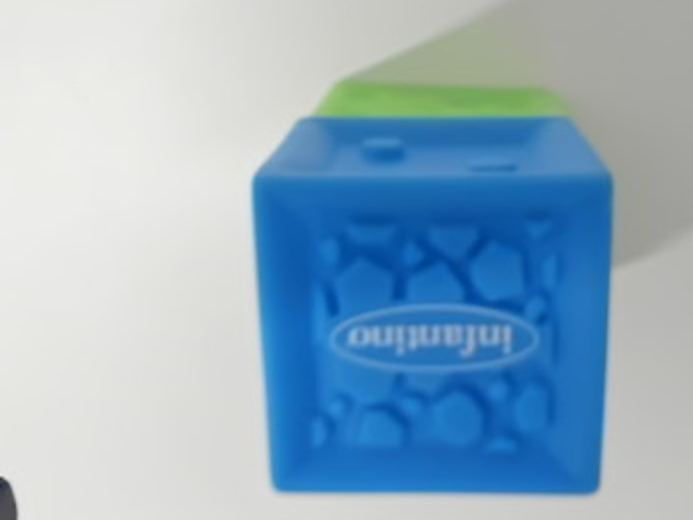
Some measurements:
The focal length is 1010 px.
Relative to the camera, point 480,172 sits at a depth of 6 in.
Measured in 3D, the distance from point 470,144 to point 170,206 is 4 in.
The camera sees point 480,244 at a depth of 6 in.
